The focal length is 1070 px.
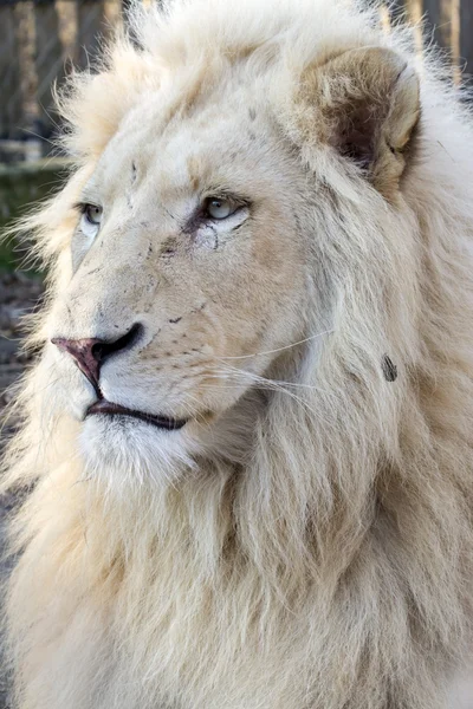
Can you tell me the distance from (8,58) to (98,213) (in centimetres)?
498

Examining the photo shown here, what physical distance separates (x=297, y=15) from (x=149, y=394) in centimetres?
94

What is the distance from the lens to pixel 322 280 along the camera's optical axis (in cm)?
201

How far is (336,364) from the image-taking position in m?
1.97

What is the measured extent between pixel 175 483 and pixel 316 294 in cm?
46

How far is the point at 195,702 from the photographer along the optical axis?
6.84 feet

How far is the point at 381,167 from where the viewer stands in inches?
79.4

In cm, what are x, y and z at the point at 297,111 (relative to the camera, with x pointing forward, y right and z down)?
(205, 12, -46)

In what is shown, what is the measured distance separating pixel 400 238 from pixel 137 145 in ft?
1.84

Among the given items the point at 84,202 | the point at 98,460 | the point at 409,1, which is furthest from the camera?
the point at 409,1

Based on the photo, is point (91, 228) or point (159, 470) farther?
point (91, 228)

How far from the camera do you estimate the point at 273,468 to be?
2.04 metres

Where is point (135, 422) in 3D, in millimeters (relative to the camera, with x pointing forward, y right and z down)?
(1863, -176, 118)

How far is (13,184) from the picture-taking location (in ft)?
21.2

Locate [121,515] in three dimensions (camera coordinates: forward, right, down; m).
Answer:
(2.16, -0.23, 0.32)

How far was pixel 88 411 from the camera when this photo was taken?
190 cm

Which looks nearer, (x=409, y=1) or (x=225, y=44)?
(x=225, y=44)

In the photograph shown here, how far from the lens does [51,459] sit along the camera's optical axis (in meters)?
2.35

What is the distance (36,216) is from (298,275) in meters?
0.90

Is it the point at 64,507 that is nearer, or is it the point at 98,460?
the point at 98,460

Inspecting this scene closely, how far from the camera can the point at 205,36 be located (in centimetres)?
227

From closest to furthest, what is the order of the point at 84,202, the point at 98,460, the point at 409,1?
1. the point at 98,460
2. the point at 84,202
3. the point at 409,1

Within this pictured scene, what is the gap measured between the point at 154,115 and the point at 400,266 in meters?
0.62
